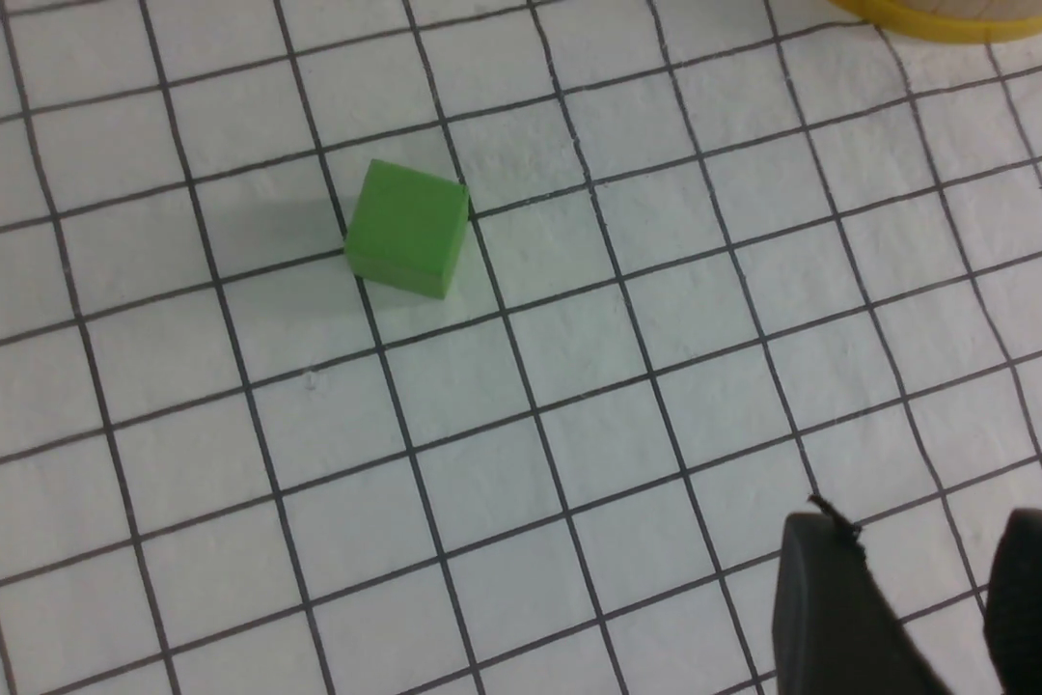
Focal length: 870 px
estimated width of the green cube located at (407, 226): 3.9 centimetres
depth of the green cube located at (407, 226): 30.6 centimetres
